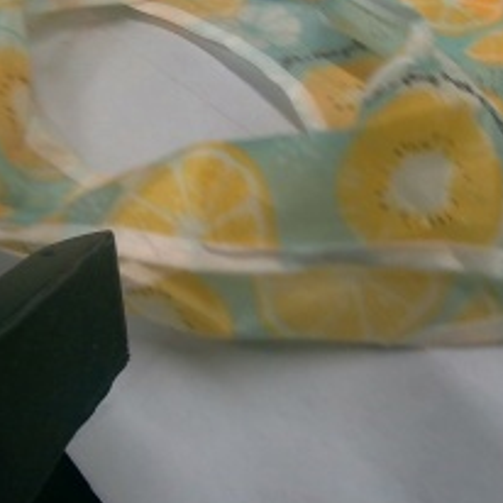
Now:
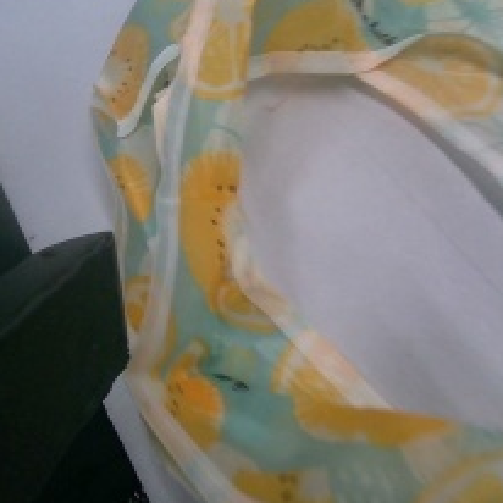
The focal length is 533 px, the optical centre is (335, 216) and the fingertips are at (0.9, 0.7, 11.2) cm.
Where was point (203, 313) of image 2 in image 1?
[0, 161]
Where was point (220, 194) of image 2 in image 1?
[11, 81]
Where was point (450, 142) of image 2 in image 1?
[199, 35]
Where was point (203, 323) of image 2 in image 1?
[0, 167]
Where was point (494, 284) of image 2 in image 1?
[230, 116]
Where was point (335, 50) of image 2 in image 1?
out of view
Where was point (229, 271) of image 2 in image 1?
[22, 136]
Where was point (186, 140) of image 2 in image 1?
out of view
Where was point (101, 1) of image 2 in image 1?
out of view
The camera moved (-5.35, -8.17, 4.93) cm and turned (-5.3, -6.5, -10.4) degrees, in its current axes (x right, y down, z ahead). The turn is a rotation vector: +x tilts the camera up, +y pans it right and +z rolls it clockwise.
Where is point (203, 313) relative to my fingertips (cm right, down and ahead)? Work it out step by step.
Match in image 1: (0, 161)
Lens distortion: small
With the camera's turn undone = (0, 161) rotated by (5.3, 6.5, 10.4) degrees = (92, 63)
Disparity in y = 63 − 313 = -250 px
Pixels from centre = 63 − 216 = -153 px
Depth = (focal length × move down − pixels from centre × move ahead) / disparity = (533 × (-8.17) − (-153) × 4.93) / (-250) = (-4354.61 − (-754.29)) / (-250) = -3600.32 / (-250) = 14.4 cm
Right of the camera = (x − centre x) × depth / focal length = (203 − 335) × 14.4 / 533 = -3.6 cm
Down from the camera = (y − centre y) × depth / focal length = (313 − 216) × 14.4 / 533 = 2.6 cm
From the fingertips = (right, down, depth) − fingertips = (-3.6, 2.6, 14.4) − (0.9, 0.7, 11.2) = (-4.5, 1.9, 3.2) cm
Between the fingers? no
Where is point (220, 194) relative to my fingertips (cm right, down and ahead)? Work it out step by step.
Match in image 1: (11, 81)
Lens distortion: small
With the camera's turn undone = (11, 81) rotated by (5.3, 6.5, 10.4) degrees = (112, -13)
Disparity in y = -13 − 194 = -207 px
Pixels from centre = -13 − 216 = -229 px
Depth = (focal length × move down − pixels from centre × move ahead) / disparity = (533 × (-8.17) − (-229) × 4.93) / (-207) = (-4354.61 − (-1128.97)) / (-207) = -3225.64 / (-207) = 15.6 cm
Right of the camera = (x − centre x) × depth / focal length = (220 − 335) × 15.6 / 533 = -3.4 cm
Down from the camera = (y − centre y) × depth / focal length = (194 − 216) × 15.6 / 533 = -0.6 cm
From the fingertips = (right, down, depth) − fingertips = (-3.4, -0.6, 15.6) − (0.9, 0.7, 11.2) = (-4.3, -1.3, 4.4) cm
Between the fingers? no
